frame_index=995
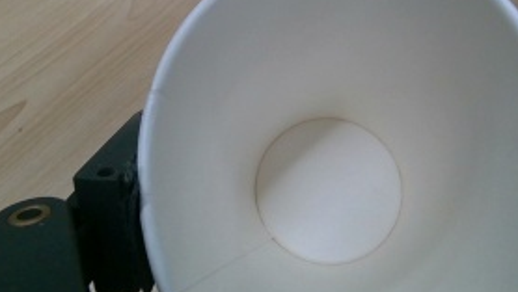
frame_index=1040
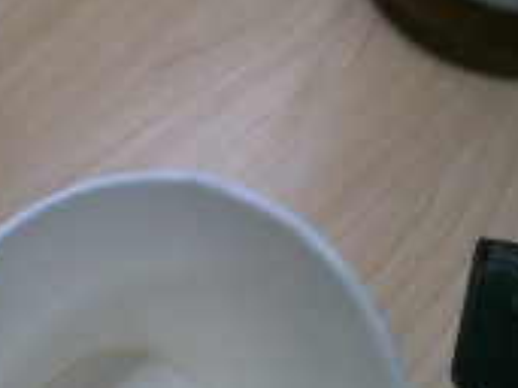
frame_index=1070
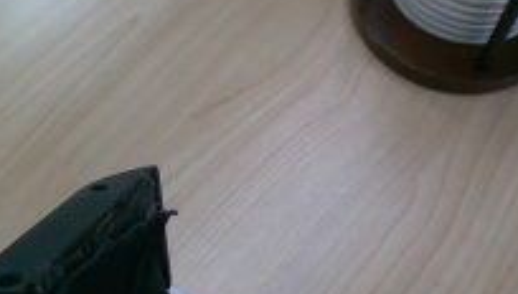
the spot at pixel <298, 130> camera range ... 23.8 cm
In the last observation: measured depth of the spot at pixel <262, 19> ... 26.7 cm
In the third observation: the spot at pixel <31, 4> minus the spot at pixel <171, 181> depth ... 4.9 cm
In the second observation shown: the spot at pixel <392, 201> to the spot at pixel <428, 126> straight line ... 3.3 cm
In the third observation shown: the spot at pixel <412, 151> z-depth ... 22.9 cm
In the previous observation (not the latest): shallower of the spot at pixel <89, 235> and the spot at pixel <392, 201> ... the spot at pixel <89, 235>
